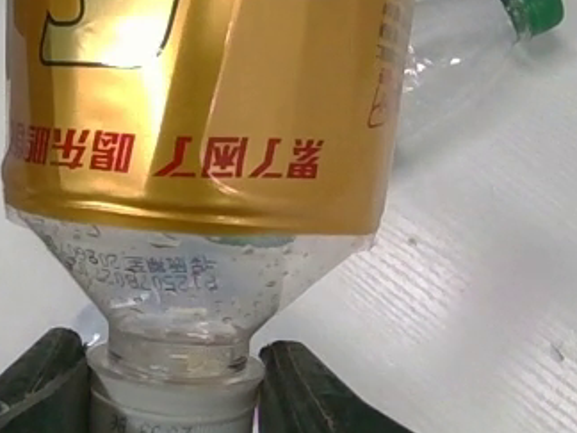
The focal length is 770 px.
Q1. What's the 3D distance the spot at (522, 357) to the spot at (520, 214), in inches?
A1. 3 inches

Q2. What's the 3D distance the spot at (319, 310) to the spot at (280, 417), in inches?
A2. 12 inches

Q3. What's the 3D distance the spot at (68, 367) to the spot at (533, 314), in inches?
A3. 13 inches

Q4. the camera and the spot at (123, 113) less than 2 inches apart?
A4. no

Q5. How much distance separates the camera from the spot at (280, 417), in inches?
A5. 5 inches

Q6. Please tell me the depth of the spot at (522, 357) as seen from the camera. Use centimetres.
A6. 39 centimetres

